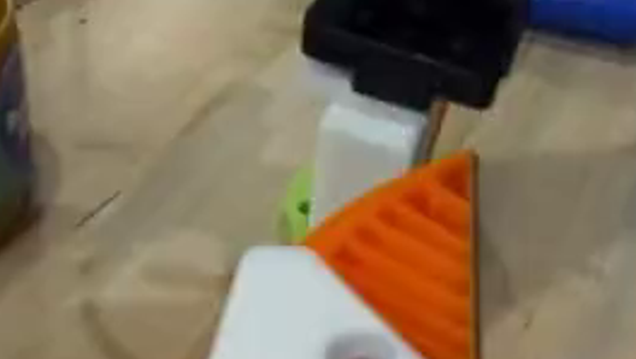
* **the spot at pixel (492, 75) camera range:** 26.7 cm
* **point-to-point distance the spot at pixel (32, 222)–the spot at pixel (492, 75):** 25.7 cm
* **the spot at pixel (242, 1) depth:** 60.9 cm
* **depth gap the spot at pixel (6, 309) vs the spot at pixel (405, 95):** 11.6 cm
